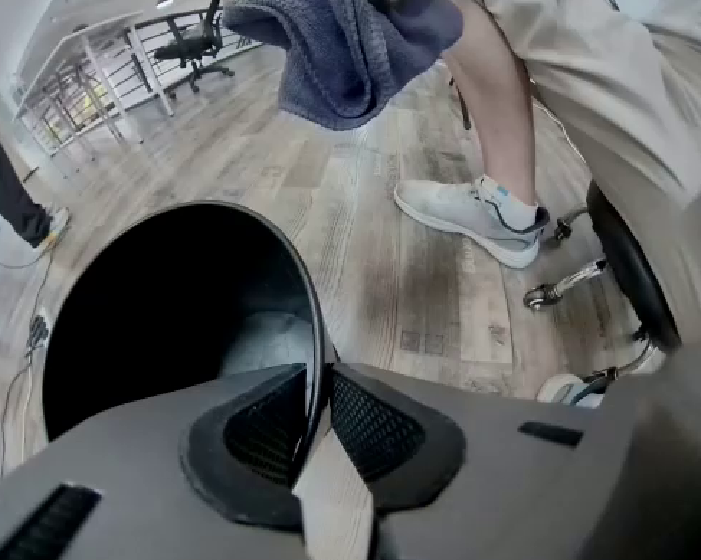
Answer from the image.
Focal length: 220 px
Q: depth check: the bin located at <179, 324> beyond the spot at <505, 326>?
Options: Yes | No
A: No
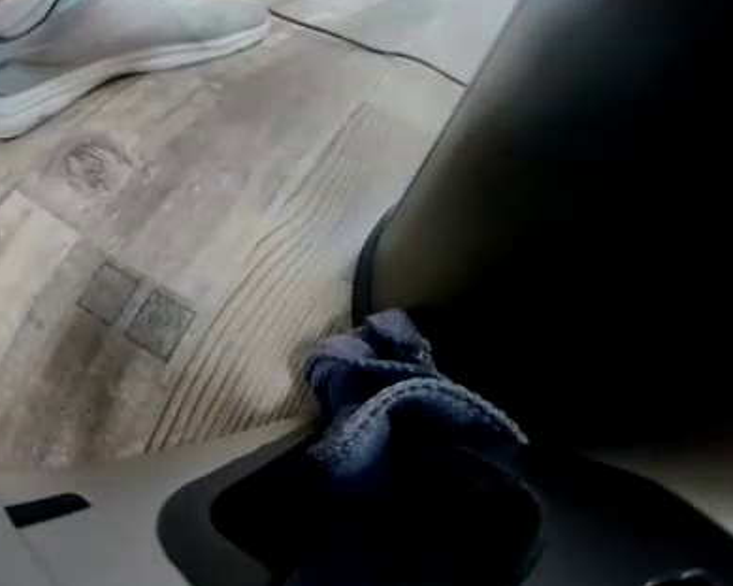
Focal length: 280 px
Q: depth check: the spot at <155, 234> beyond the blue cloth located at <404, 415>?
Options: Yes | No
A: Yes
